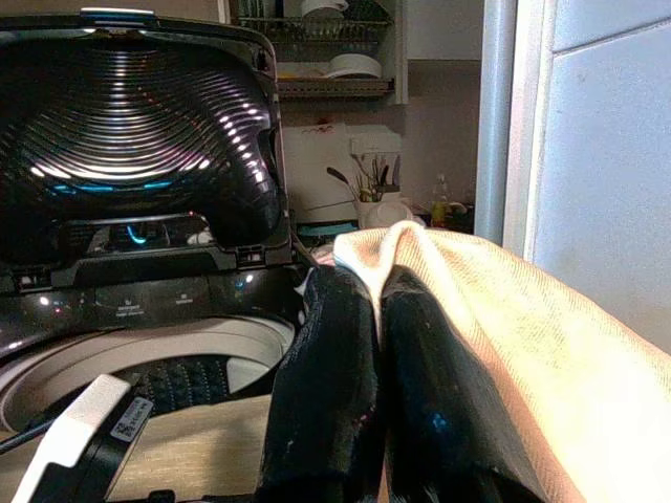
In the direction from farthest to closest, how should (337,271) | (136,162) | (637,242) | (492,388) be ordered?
(136,162)
(637,242)
(337,271)
(492,388)

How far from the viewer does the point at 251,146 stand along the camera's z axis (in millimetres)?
647

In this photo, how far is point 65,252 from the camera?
0.622m

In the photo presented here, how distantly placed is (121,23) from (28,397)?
536 millimetres

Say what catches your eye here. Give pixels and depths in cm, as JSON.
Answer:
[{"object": "pale fabric", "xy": [503, 313], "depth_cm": 10.3}]

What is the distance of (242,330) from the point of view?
2.330 ft

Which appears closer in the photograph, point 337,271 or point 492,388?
point 492,388

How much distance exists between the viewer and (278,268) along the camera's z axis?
695 mm

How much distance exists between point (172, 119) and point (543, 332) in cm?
62.1

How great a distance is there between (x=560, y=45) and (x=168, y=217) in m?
0.556

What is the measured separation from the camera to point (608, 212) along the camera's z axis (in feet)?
0.780

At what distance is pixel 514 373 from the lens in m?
0.096

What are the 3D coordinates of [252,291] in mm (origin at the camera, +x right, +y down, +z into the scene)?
(-134, 73, 684)

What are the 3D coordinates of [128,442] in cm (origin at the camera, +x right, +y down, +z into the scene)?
(-7.4, 7.0, 15.2)

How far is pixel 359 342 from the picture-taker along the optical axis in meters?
0.067

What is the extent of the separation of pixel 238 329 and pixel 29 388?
11.84 inches

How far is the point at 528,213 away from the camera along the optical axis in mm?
301

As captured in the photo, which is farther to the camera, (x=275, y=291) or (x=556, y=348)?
(x=275, y=291)
